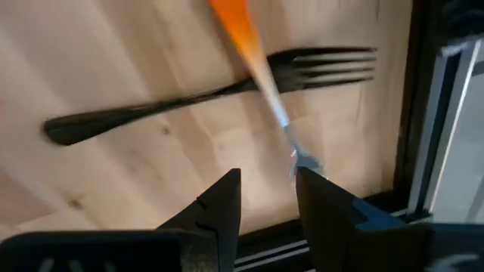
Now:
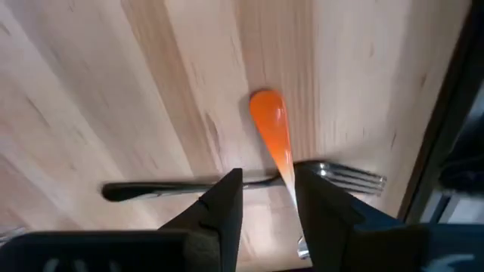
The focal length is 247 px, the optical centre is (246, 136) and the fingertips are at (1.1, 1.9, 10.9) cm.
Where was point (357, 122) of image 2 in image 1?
out of view
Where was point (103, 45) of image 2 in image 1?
out of view
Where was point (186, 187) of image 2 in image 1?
[143, 115]
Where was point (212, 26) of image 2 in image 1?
out of view
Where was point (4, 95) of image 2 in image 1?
out of view
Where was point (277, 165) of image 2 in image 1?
[250, 63]
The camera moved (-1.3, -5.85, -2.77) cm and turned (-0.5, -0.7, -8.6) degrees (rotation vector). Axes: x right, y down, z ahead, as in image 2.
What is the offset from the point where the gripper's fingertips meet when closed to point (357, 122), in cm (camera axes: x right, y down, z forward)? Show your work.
In image 1: out of view, so can't triangulate
Estimated depth ≈ 14.3 cm
Right of the camera = (x − centre x) × depth / focal length = (357 − 246) × 14.3 / 247 = 6.4 cm
Down from the camera = (y − centre y) × depth / focal length = (122 − 136) × 14.3 / 247 = -0.8 cm
From the fingertips = (right, down, depth) − fingertips = (6.4, -0.8, 14.3) − (1.1, 1.9, 10.9) = (5.3, -2.7, 3.4) cm
If I closed now, would that point be between the fingertips? no
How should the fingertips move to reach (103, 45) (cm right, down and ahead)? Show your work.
In image 1: out of view, so can't triangulate
Estimated depth ≈ 11.1 cm
Right of the camera = (x − centre x) × depth / focal length = (103 − 246) × 11.1 / 247 = -6.4 cm
Down from the camera = (y − centre y) × depth / focal length = (45 − 136) × 11.1 / 247 = -4.1 cm
From the fingertips = (right, down, depth) − fingertips = (-6.4, -4.1, 11.1) − (1.1, 1.9, 10.9) = (-7.5, -6.0, 0.2) cm
If I closed now, would that point be between the fingertips? no
